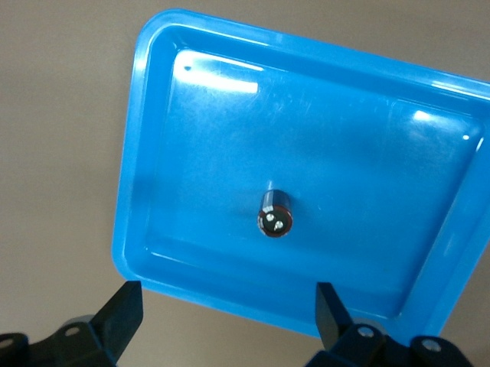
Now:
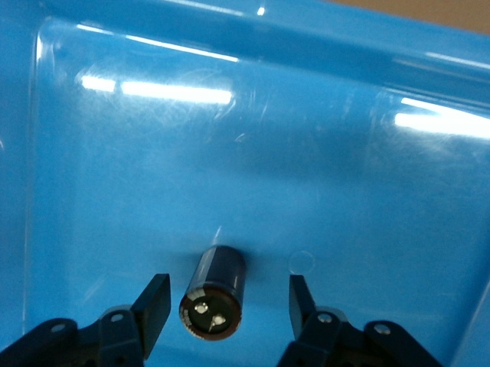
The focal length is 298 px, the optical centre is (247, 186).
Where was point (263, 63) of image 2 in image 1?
[310, 78]
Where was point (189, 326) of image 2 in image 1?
[262, 228]
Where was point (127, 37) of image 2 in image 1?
[229, 60]
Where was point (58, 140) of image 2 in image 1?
[181, 120]
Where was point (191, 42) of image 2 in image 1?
[268, 64]
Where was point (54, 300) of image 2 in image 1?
[167, 221]
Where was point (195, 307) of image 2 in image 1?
[266, 217]
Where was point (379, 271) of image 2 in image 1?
[375, 210]
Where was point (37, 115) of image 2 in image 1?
[170, 104]
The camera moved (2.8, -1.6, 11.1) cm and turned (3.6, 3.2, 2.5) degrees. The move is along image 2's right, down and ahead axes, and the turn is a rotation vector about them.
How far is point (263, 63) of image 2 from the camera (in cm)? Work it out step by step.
Match in image 1: (310, 78)
Lens distortion: small
With the camera's turn undone = (310, 78) rotated by (-3.6, -3.2, -2.5) degrees = (287, 97)
Shift in y = 97 - 63 = 34 px
Pixels from centre = 97 - 186 = -89 px
Depth = (focal length * move down - pixels from centre * move ahead) / shift = (298 * (-1.6) - (-89) * 11.1) / 34 = (-476.8 - (-987.9)) / 34 = 511.1 / 34 = 15.0 cm
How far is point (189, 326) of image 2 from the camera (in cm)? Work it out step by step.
Match in image 1: (262, 228)
Lens distortion: small
With the camera's turn undone = (262, 228) rotated by (-3.6, -3.2, -2.5) degrees = (248, 247)
Shift in y = 247 - 326 = -79 px
Pixels from centre = 247 - 186 = 61 px
Depth = (focal length * move down - pixels from centre * move ahead) / shift = (298 * (-1.6) - 61 * 11.1) / (-79) = (-476.8 - 677.1) / (-79) = -1153.9 / (-79) = 14.6 cm
